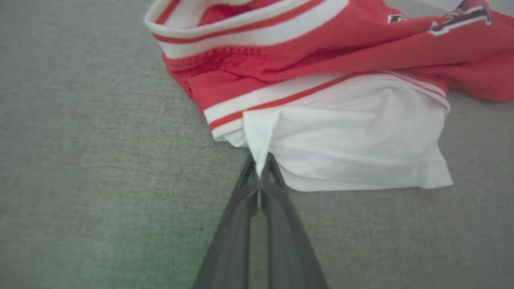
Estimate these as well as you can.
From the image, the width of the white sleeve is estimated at 0.061 m.
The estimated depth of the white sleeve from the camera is 0.106 m.
